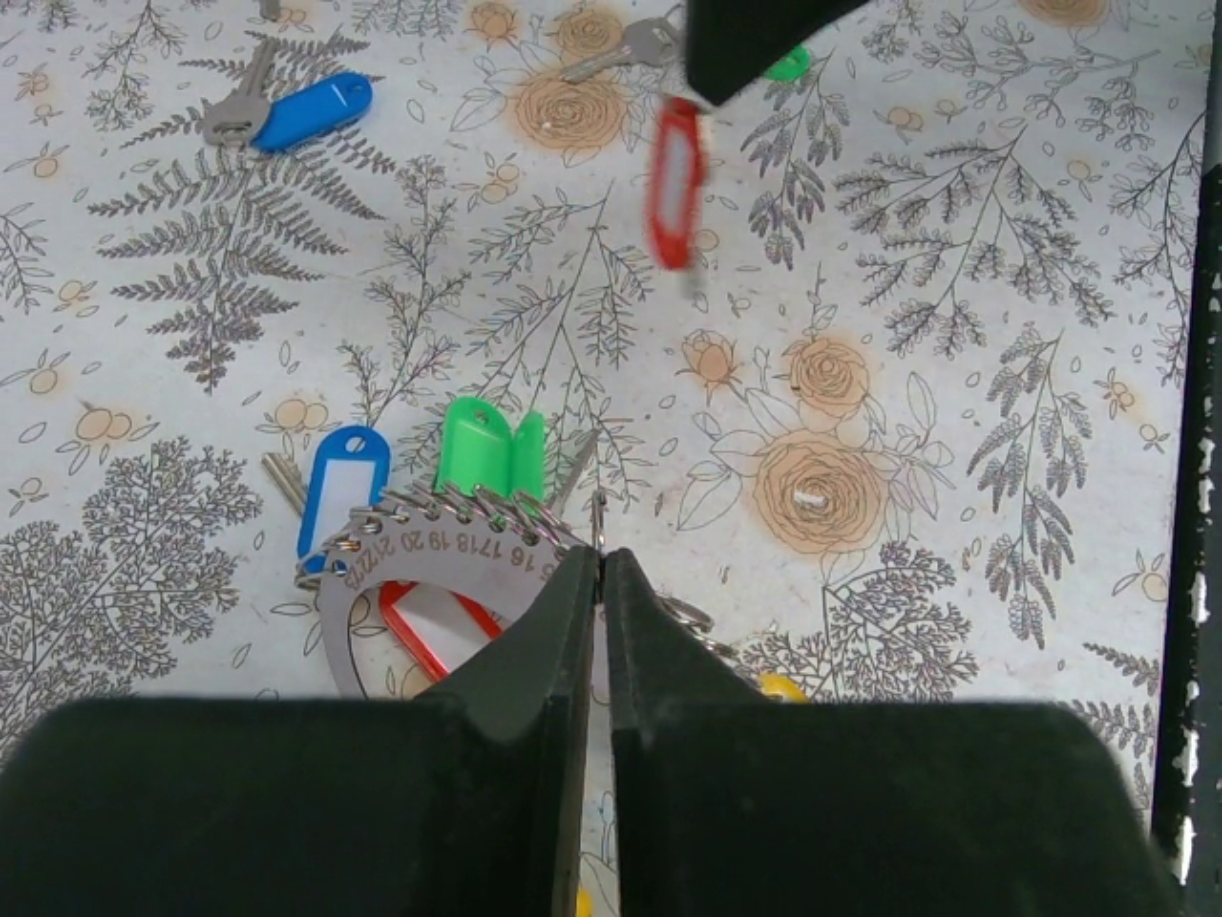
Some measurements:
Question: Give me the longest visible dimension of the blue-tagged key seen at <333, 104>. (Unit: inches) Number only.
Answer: 1.7

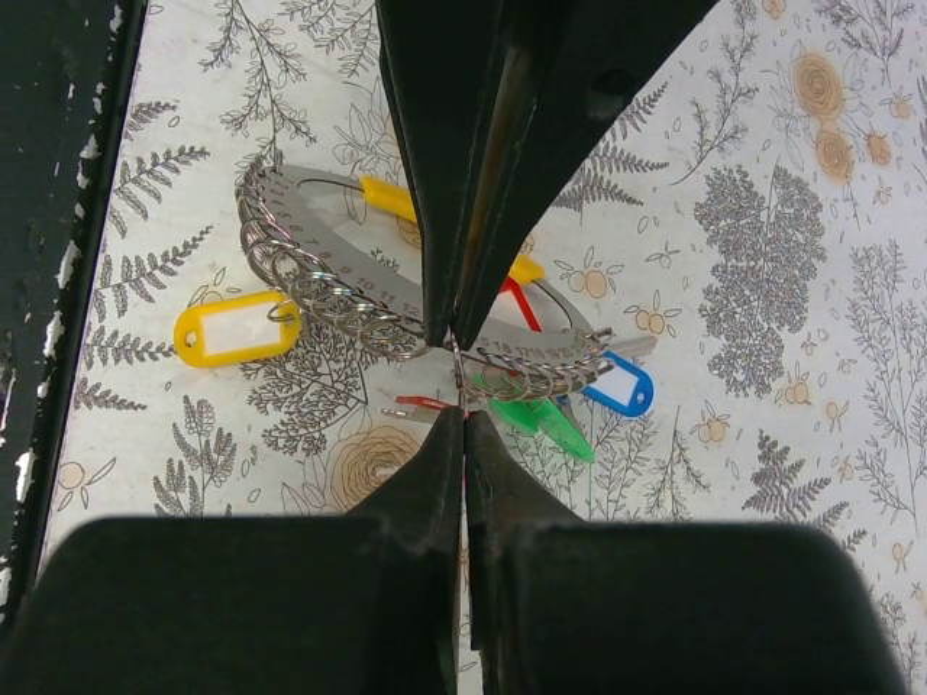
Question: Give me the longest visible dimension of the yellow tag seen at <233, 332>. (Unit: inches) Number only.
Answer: 1.7

